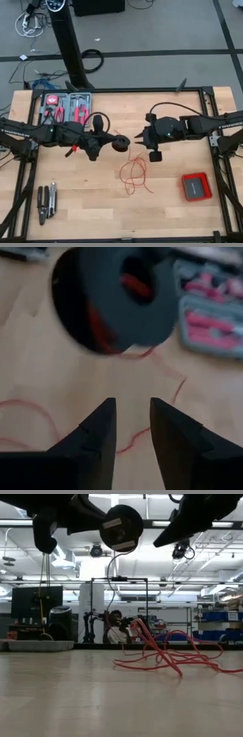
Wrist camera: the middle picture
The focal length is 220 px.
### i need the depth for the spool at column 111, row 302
roughly 9.6 centimeters

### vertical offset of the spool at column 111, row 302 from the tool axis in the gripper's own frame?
5.0 centimeters up

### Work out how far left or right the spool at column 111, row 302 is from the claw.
1.1 centimeters left

